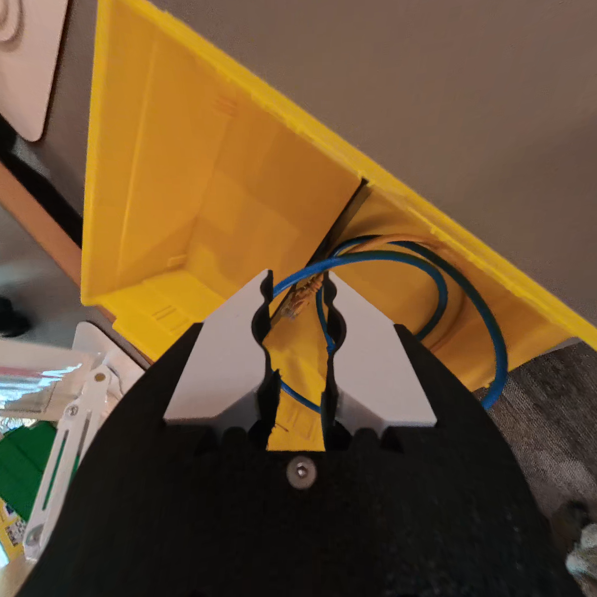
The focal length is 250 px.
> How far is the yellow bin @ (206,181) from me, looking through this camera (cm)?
Around 23.6 cm.
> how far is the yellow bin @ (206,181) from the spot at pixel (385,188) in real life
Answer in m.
Around 0.188 m.
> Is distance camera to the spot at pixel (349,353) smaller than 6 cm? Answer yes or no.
No.
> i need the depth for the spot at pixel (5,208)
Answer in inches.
Around 10.3 in.
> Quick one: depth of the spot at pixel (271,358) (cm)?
Around 27.7 cm.
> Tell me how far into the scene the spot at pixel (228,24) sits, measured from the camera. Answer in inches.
Around 7.4 in.
